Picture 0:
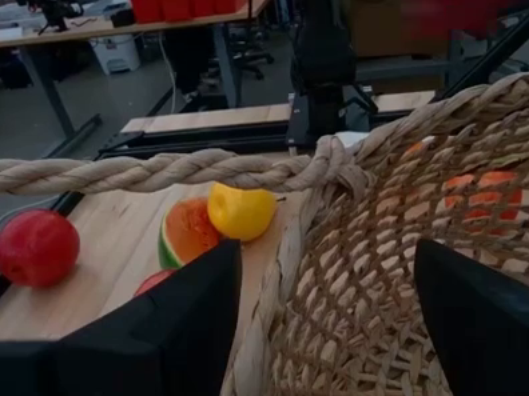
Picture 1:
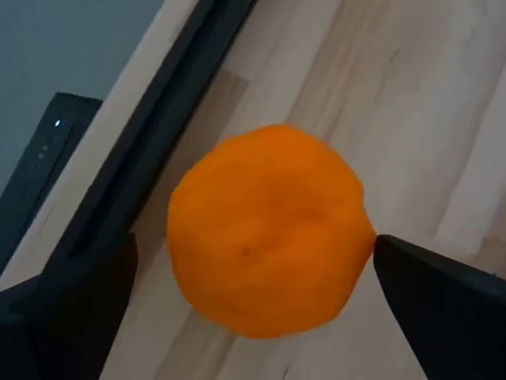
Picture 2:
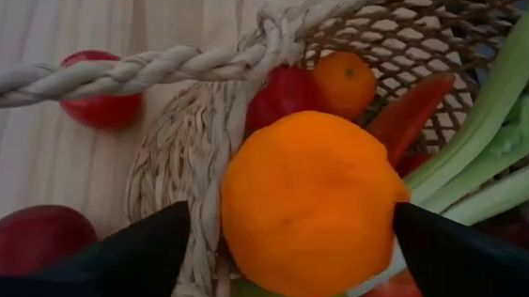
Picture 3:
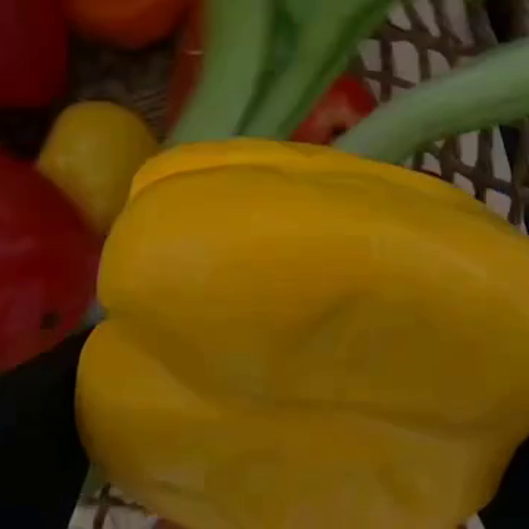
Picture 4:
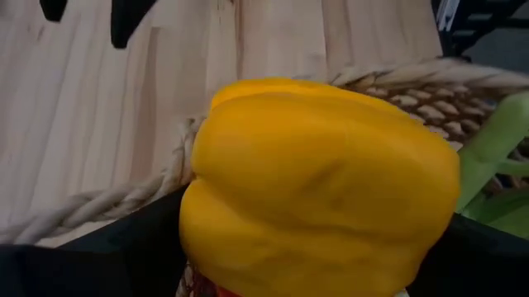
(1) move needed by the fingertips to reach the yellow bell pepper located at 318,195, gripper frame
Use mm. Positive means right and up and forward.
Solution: (2, 24, -40)
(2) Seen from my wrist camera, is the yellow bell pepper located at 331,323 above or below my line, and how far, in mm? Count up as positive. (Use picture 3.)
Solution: 27
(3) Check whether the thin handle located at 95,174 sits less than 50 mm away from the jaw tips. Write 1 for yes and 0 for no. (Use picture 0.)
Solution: 0
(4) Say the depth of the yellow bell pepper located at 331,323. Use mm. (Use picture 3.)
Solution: 64
